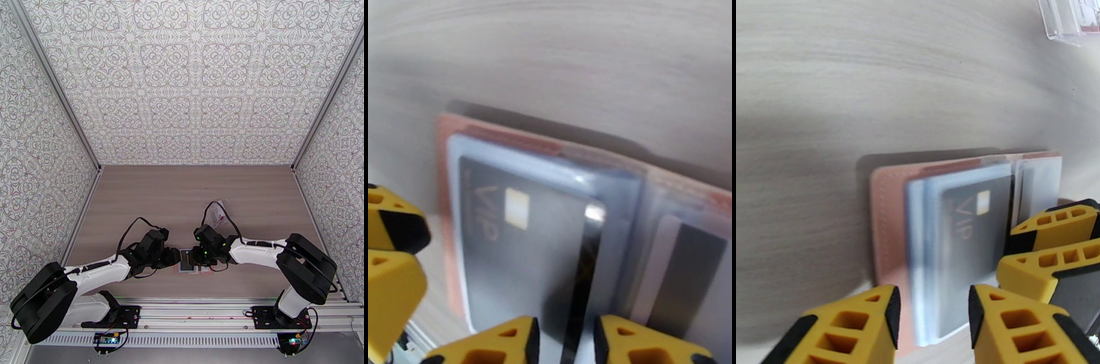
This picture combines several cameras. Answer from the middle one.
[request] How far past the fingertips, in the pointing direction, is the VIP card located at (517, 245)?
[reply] 0.012 m
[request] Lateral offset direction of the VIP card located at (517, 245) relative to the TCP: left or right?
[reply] Left
